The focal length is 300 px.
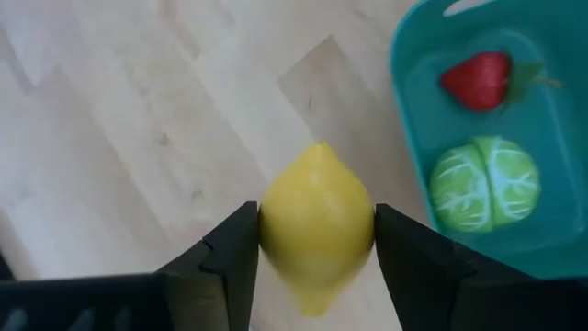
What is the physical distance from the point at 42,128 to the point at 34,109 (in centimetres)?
1.8

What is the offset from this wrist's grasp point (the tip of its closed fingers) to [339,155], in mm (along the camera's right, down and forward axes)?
(19, -28, 92)

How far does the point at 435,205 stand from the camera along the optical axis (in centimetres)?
15.8

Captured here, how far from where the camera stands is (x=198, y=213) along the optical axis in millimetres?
228

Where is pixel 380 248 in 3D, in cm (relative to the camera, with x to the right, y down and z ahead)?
(2.8, 2.6, 9.7)

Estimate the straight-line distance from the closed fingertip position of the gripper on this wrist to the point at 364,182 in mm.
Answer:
96

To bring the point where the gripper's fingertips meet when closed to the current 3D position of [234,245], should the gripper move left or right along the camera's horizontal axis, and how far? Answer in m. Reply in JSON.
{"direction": "left", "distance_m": 0.025}

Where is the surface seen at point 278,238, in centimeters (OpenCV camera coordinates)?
(-0.6, 2.2, 9.4)

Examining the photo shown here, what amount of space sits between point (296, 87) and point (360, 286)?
0.143 meters

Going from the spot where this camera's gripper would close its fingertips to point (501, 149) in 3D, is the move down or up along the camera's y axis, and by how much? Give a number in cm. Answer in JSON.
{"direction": "up", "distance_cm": 2.9}

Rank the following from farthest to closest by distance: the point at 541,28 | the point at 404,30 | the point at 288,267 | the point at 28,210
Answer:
the point at 28,210, the point at 541,28, the point at 404,30, the point at 288,267

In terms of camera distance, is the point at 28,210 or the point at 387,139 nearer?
the point at 387,139

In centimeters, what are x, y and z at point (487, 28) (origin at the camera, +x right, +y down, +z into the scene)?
(10.7, -7.9, 16.5)

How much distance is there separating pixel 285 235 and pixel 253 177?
0.419ft

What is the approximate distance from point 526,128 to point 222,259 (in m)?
0.192

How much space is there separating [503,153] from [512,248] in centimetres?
7.2

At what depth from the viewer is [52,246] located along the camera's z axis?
261 mm

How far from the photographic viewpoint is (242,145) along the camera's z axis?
0.217 meters

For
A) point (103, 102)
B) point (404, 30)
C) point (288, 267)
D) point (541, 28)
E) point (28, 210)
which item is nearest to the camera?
point (288, 267)

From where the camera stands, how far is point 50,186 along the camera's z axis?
10.20 inches

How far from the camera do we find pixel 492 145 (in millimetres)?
147

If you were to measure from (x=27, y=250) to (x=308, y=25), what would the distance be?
313 millimetres

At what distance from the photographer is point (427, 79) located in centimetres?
18.3

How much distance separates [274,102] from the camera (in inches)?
8.28

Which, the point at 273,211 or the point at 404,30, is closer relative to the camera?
the point at 273,211

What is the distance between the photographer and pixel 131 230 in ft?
0.794
